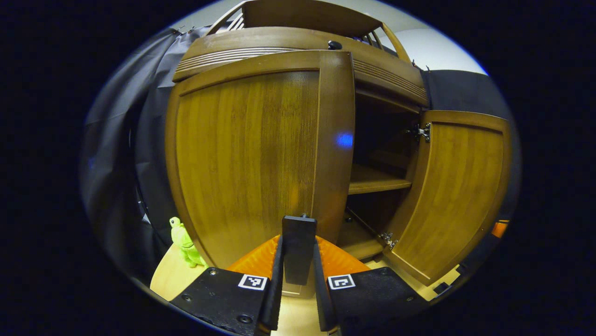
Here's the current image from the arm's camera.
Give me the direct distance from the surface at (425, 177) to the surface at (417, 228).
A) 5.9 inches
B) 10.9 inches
A

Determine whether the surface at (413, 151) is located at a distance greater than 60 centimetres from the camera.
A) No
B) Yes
A

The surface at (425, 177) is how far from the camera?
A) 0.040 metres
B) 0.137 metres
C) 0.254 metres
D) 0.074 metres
C

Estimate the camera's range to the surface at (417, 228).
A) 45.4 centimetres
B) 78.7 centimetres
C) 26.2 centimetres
C

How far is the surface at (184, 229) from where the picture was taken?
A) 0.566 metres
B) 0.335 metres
B

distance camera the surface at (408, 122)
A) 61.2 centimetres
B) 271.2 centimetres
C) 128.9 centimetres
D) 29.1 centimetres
D

